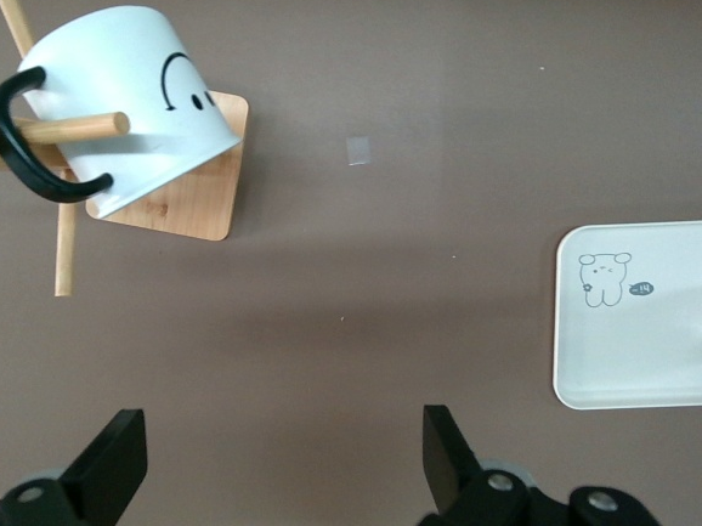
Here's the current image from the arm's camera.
Q: If a sideways scanning beam hits the cup after the black loop handle, is it travelling toward the left or right?
A: Right.
Q: If the picture were reflected across its vertical centre line, is the cup then to the left or right of the black loop handle?
A: Left.
